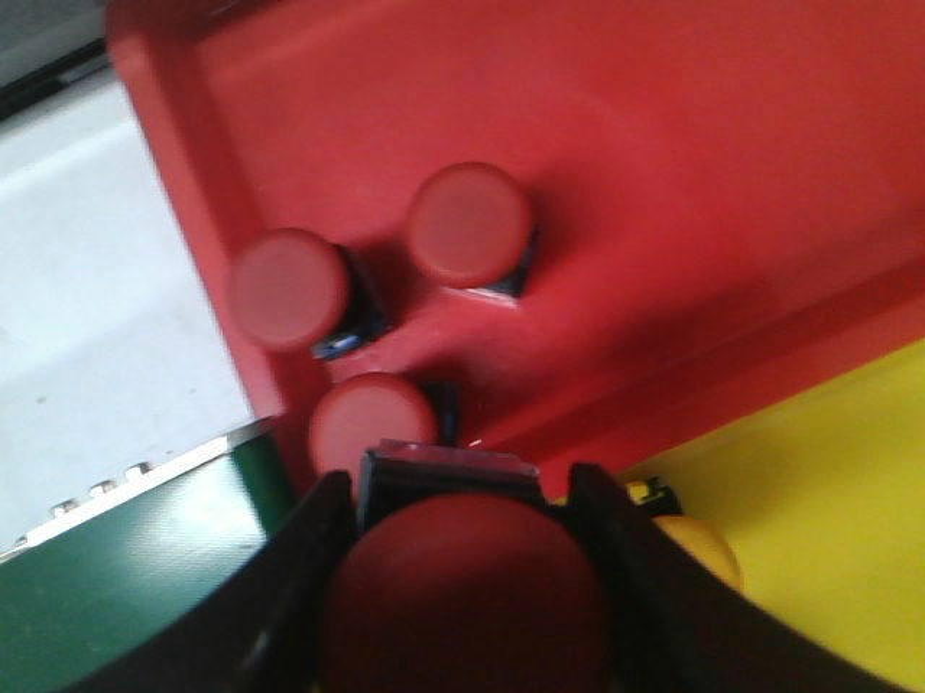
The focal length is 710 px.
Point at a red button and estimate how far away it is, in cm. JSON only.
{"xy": [470, 220], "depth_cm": 21.6}
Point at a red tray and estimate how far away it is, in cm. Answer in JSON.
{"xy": [717, 155], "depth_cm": 28.1}
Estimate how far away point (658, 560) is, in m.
0.08
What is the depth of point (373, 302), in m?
0.27
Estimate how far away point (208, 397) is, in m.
0.30
